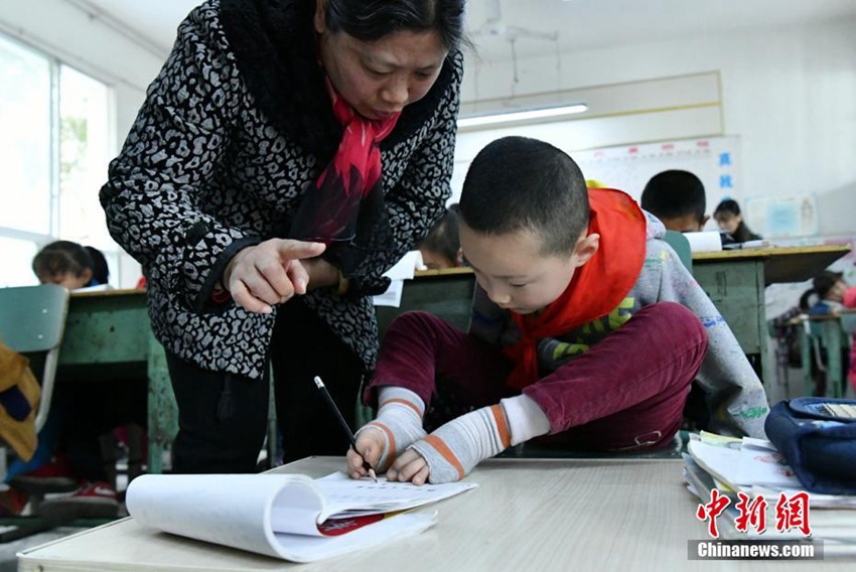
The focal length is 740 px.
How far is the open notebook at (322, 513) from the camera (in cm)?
57.3
